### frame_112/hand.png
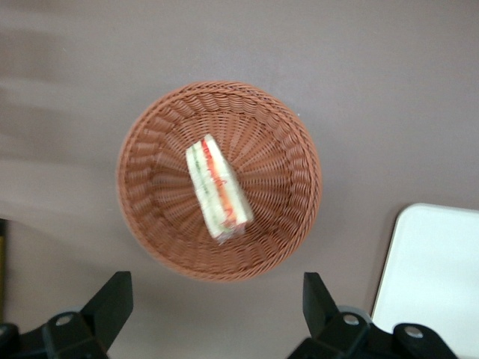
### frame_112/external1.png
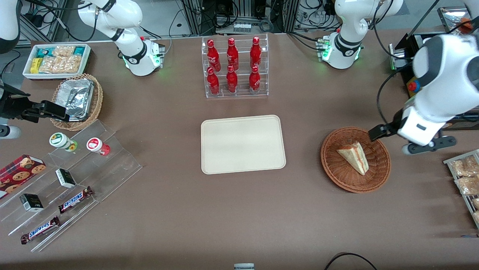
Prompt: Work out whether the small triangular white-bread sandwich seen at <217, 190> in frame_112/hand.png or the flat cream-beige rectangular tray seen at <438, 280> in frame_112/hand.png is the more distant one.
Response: flat cream-beige rectangular tray

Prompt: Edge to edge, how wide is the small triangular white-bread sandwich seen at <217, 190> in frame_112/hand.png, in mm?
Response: 55

